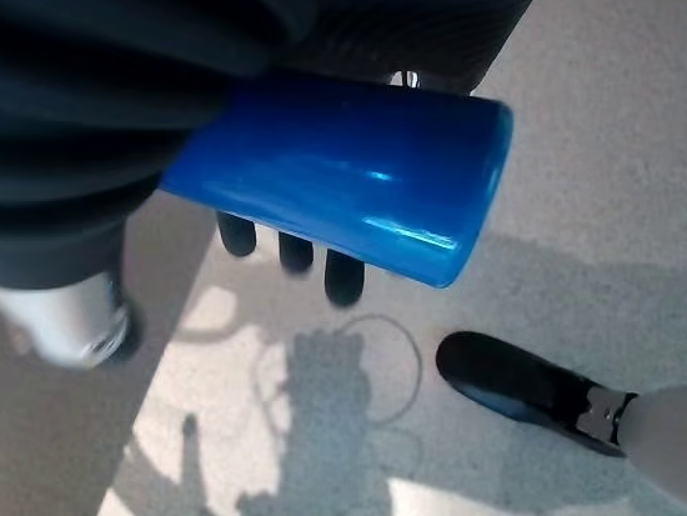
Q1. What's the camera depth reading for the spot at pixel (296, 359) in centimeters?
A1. About 53.7 cm.

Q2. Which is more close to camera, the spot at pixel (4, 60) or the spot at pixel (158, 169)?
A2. The spot at pixel (4, 60).

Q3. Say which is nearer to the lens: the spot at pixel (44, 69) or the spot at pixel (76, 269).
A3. The spot at pixel (44, 69).

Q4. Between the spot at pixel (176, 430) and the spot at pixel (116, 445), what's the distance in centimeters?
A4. About 8.4 cm.

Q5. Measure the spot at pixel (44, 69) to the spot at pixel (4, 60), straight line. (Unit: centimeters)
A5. About 0.4 cm.

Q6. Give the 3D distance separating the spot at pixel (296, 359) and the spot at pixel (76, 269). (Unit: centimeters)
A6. About 43.5 cm.

